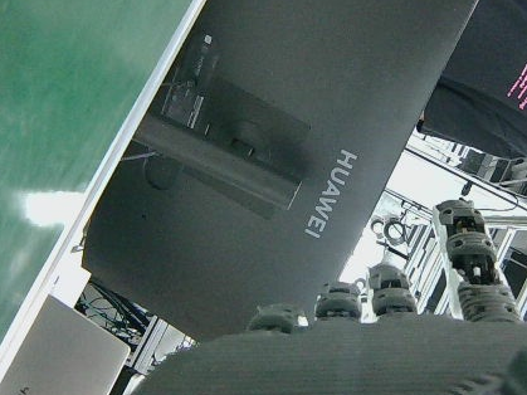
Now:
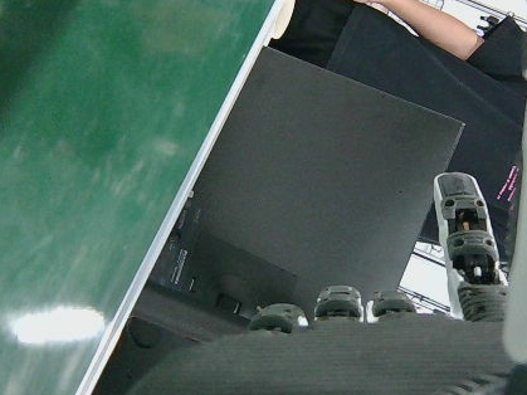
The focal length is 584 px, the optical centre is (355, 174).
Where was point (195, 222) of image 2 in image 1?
[212, 68]
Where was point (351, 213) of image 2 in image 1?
[365, 65]
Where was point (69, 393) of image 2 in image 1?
[107, 130]
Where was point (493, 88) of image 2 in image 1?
out of view
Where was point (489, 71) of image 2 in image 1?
out of view
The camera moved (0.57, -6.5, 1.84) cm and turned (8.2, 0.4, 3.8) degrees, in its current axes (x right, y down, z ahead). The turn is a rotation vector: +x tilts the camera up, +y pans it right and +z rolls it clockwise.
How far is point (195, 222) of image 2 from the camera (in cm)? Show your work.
In image 1: (212, 68)
Lens distortion: small
Corrected for the turn = (212, 68) rotated by (-8.2, -0.4, -3.8) degrees = (206, 162)
Parallax in y = 162 − 222 = -60 px
Pixels from centre = 162 − 174 = -12 px
Depth = (focal length × move down − pixels from centre × move ahead) ÷ parallax = (584 × (-6.5) − (-12) × 1.84) ÷ (-60) = (-3796 − (-22.08)) ÷ (-60) = -3773.92 ÷ (-60) = 62.9 cm
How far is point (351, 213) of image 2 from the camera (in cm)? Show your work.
In image 1: (365, 65)
Lens distortion: small
Corrected for the turn = (365, 65) rotated by (-8.2, -0.4, -3.8) degrees = (356, 149)
Parallax in y = 149 − 213 = -64 px
Pixels from centre = 149 − 174 = -25 px
Depth = (focal length × move down − pixels from centre × move ahead) ÷ parallax = (584 × (-6.5) − (-25) × 1.84) ÷ (-64) = (-3796 − (-46)) ÷ (-64) = -3750 ÷ (-64) = 58.6 cm
